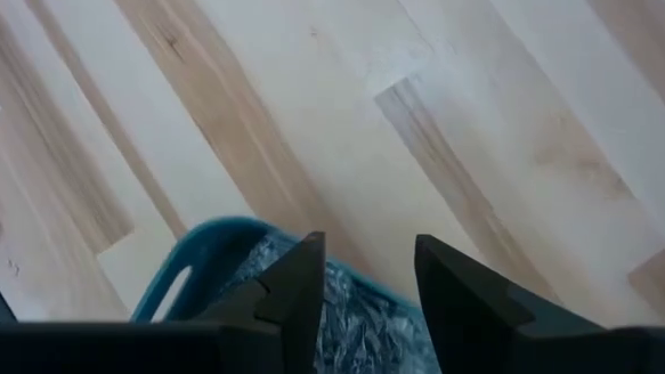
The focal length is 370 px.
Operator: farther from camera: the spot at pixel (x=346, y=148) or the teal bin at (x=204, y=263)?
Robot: The spot at pixel (x=346, y=148)
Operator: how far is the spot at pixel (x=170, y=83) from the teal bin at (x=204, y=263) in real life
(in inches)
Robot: 4.2 in
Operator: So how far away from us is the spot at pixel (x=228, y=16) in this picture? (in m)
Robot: 0.211 m
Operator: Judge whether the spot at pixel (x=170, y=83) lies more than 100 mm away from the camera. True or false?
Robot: True
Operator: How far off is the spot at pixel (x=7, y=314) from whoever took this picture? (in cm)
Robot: 20.3 cm
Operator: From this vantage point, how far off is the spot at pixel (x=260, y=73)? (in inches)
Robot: 8.2 in
